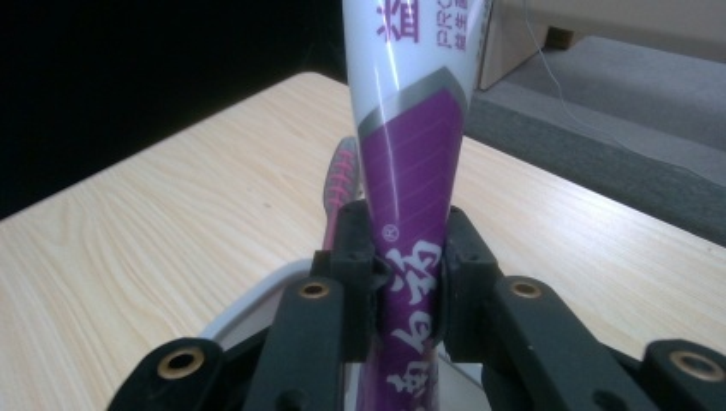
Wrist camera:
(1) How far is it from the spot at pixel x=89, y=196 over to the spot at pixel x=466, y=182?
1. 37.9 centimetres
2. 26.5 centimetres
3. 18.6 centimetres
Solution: 1
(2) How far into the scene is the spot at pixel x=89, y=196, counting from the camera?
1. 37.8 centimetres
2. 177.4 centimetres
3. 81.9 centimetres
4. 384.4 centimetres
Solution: 1
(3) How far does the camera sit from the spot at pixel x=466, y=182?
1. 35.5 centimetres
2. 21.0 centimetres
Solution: 1
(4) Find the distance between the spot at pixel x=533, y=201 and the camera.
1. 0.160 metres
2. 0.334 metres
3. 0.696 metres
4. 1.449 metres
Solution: 2
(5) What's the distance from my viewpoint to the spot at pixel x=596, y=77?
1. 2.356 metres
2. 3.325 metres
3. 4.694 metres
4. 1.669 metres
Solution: 4
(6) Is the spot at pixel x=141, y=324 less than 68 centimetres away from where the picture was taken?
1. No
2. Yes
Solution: 2
